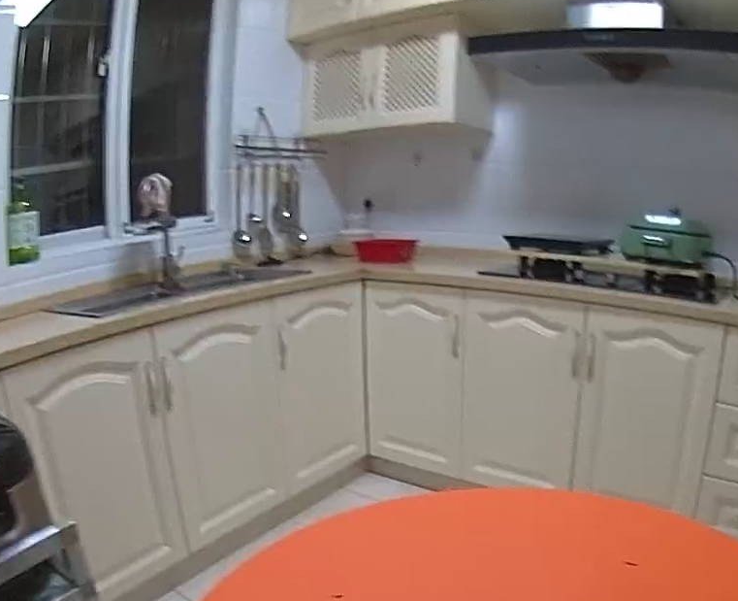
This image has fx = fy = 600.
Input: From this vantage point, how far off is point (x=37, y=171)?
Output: 198.1 centimetres
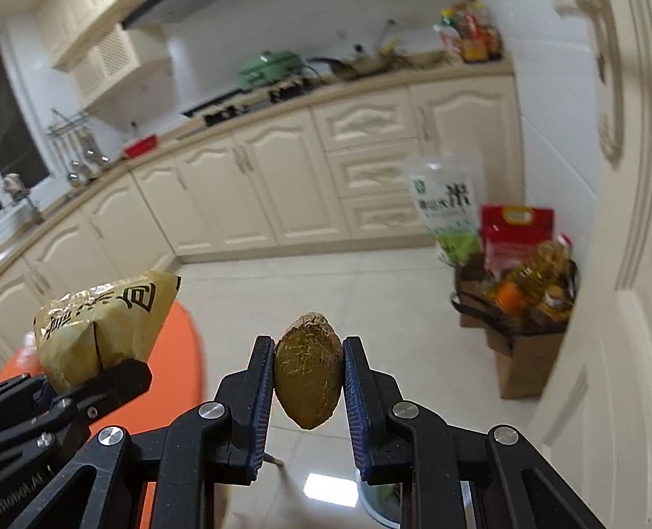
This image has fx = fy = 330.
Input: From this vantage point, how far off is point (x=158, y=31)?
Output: 157.4 centimetres
